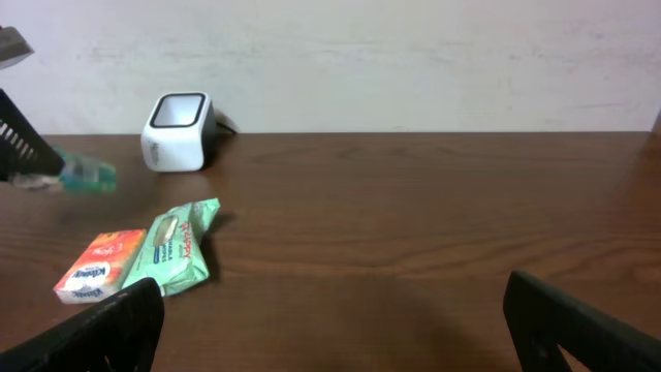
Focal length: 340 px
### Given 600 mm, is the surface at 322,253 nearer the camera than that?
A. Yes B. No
A

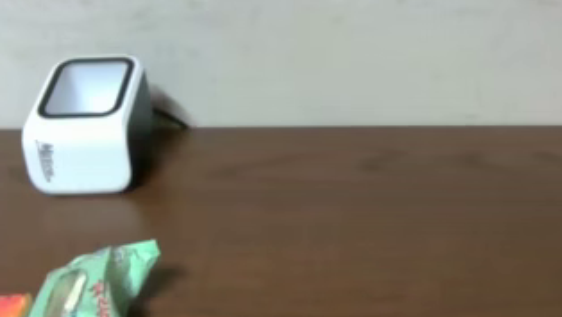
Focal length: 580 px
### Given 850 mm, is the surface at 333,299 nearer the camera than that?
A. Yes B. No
A

